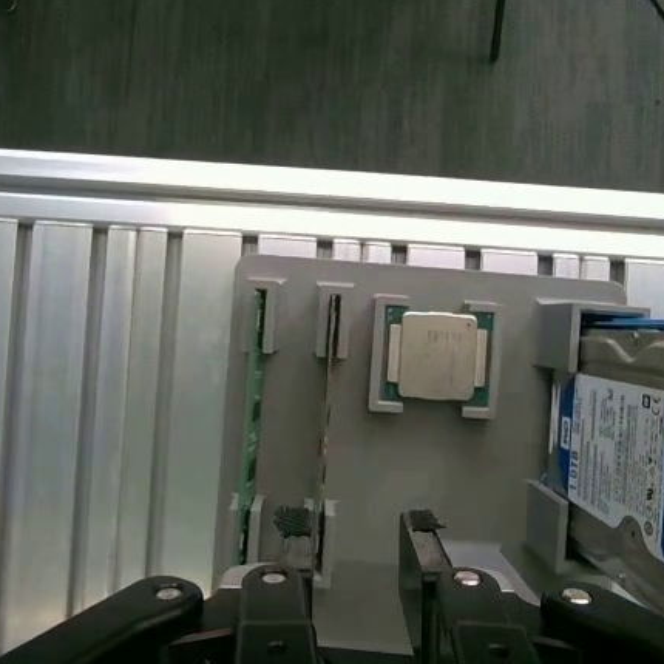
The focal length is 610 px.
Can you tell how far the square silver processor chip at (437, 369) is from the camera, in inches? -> 11.9
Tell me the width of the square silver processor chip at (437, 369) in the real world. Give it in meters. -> 0.038
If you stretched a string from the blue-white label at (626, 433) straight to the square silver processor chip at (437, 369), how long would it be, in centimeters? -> 9.2
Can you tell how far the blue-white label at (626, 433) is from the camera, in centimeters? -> 23.8
